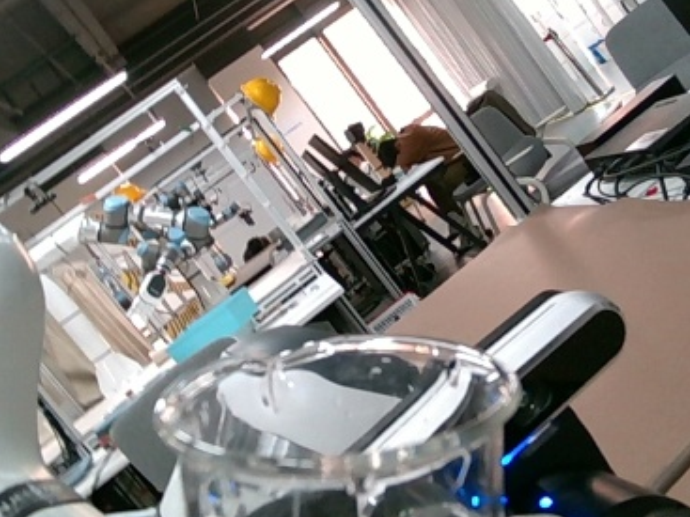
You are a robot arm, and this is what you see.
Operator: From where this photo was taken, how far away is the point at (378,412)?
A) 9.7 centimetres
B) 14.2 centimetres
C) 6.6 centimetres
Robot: B
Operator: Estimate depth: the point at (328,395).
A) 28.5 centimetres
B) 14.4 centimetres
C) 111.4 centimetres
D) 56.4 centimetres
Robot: B
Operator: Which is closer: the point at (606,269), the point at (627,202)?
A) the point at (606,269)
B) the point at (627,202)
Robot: A
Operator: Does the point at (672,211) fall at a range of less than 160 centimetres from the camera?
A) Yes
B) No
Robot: A
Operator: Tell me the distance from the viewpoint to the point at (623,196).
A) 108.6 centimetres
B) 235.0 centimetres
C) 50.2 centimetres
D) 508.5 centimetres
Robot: A
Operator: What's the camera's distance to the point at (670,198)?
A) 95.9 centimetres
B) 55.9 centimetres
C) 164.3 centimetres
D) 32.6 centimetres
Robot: A
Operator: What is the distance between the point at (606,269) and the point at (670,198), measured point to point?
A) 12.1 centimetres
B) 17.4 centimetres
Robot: B
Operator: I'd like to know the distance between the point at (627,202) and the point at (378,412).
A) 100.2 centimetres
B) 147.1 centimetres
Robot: A
